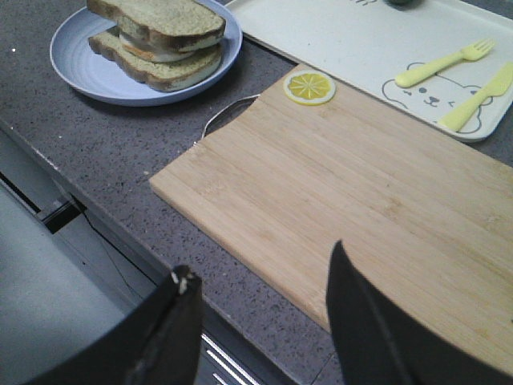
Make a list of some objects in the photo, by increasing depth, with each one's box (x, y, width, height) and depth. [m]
1. wooden cutting board: [150, 81, 363, 294], 0.344 m
2. sandwich: [87, 0, 139, 92], 0.428 m
3. yellow knife: [438, 62, 75, 70], 0.429 m
4. lemon slice: [283, 70, 53, 35], 0.440 m
5. blue plate: [50, 0, 192, 107], 0.474 m
6. yellow fork: [395, 38, 100, 49], 0.504 m
7. white tray: [226, 0, 287, 142], 0.521 m

